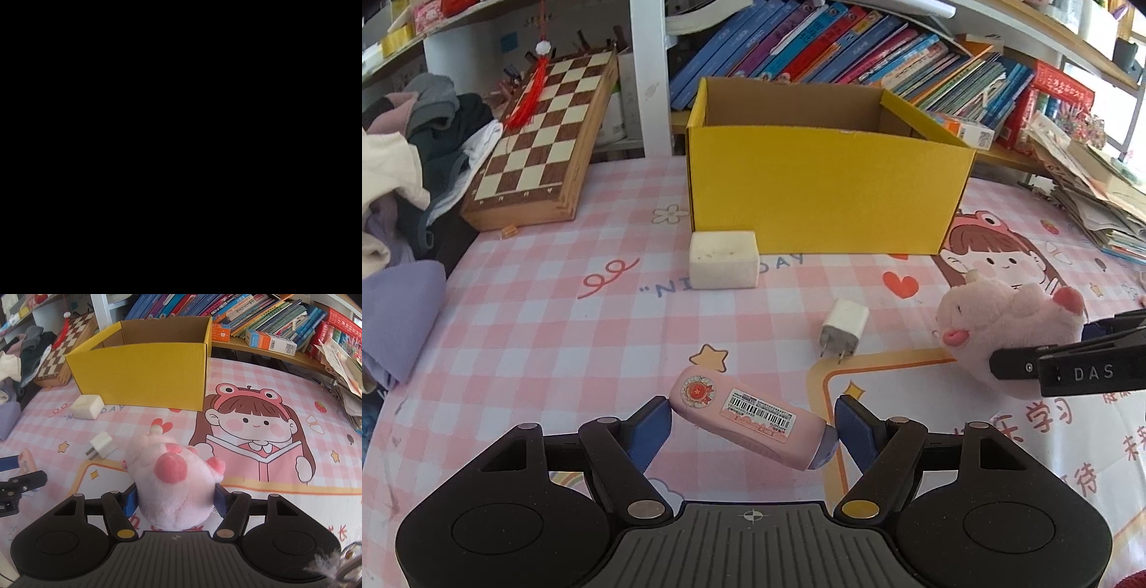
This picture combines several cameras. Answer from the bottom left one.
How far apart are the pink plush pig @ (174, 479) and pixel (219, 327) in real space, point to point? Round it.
43 cm
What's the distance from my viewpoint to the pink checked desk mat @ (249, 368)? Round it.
36 cm
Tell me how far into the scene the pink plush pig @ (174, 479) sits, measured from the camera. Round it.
9 cm
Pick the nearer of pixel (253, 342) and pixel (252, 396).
Pixel (252, 396)
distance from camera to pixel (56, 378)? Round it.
34 cm
